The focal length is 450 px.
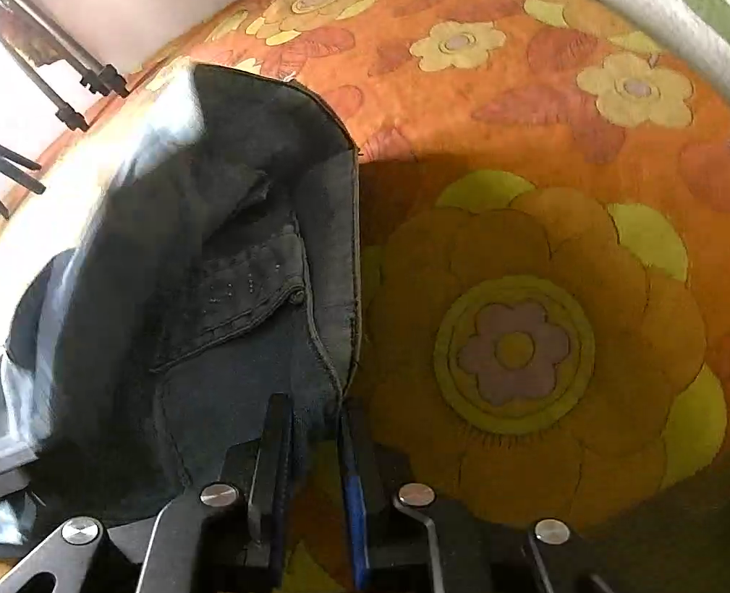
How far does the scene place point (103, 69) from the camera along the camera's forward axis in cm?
46.0

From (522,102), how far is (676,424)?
18.1 cm

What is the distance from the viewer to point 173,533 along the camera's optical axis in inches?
2.39

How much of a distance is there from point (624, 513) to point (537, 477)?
0.04 meters

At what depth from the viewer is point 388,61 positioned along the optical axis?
285 millimetres

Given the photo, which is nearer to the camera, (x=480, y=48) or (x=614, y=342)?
(x=614, y=342)

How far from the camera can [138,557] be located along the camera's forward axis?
59mm

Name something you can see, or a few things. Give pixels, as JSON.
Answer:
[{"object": "pants", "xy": [233, 288]}]

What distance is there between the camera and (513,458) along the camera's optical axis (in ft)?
0.49

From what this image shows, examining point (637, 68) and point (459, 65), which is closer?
point (637, 68)

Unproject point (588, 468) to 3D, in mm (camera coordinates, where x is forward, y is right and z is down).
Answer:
(137, 82, 60)

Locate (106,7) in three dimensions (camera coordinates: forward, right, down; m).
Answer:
(0.453, -0.348, -0.415)

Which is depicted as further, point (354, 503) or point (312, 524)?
point (312, 524)

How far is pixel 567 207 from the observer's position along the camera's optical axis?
18.5 cm

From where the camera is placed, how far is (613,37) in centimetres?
21.9

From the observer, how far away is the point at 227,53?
16.15 inches

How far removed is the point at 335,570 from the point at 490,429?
0.08 metres

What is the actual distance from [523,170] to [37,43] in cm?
62.1
